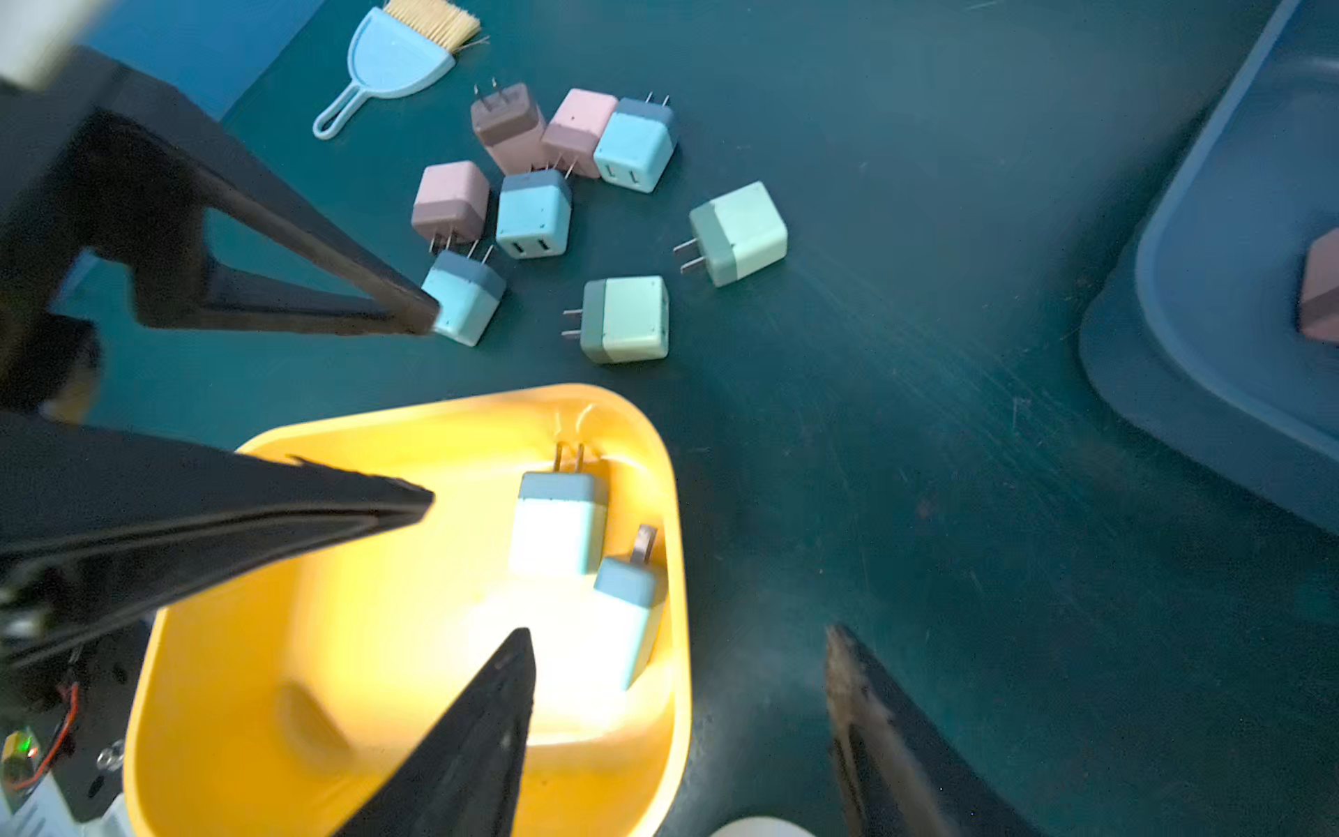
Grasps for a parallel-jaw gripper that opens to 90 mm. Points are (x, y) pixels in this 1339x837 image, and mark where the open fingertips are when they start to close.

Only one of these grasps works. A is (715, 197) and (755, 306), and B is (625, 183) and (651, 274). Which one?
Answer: A

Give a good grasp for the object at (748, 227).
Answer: [[686, 270], [792, 221]]

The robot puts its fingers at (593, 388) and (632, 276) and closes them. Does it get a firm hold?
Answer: Yes

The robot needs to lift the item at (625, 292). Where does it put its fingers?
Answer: [[577, 335], [688, 325]]

